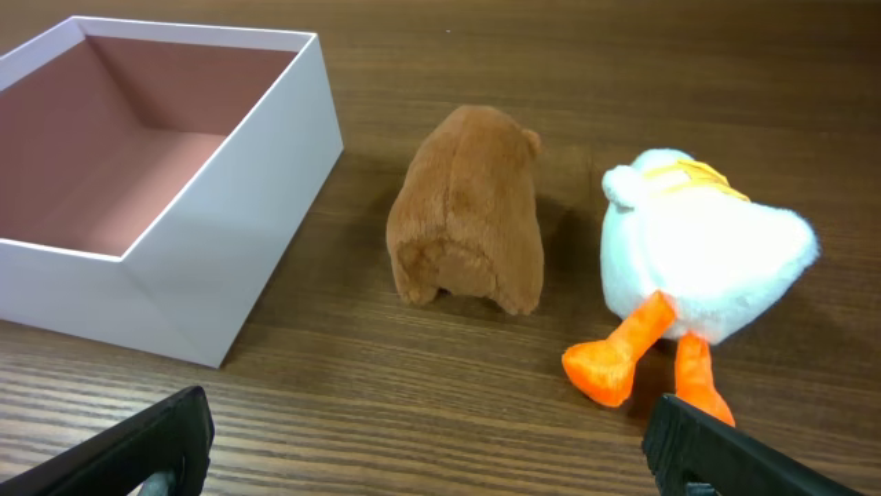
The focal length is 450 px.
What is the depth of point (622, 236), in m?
0.222
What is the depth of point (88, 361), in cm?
24.1
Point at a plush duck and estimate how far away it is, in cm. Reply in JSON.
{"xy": [708, 252], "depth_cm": 19.4}
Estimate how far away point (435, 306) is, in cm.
25.8
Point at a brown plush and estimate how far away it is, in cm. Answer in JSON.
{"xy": [463, 239], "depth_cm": 20.5}
